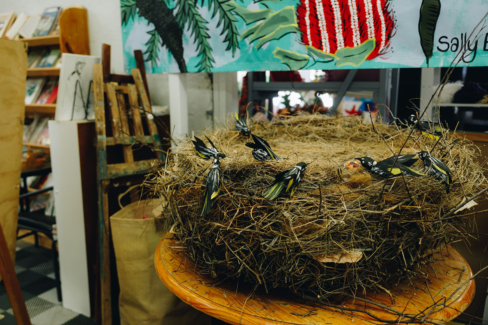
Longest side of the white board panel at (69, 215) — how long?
I'd put the white board panel at (69, 215) at 0.92 m.

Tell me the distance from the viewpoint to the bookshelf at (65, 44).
Roughly 2.47 m from the viewpoint.

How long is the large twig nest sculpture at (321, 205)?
It's about 0.89 m long.

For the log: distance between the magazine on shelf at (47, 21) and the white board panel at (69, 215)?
That's roughly 1.42 m.

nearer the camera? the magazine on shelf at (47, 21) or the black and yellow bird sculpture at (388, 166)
The black and yellow bird sculpture sits closer.

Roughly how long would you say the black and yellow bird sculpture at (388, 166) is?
It's about 0.20 m long.

